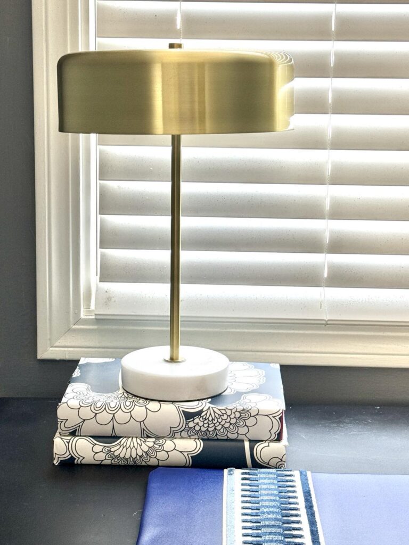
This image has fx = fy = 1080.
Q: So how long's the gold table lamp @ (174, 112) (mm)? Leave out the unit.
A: 391
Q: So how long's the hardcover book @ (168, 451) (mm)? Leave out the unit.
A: 279
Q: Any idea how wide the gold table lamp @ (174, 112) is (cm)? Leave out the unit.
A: 25.0
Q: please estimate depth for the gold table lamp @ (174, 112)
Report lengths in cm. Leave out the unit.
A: 117.6
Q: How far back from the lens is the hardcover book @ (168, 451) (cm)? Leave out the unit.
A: 130.9
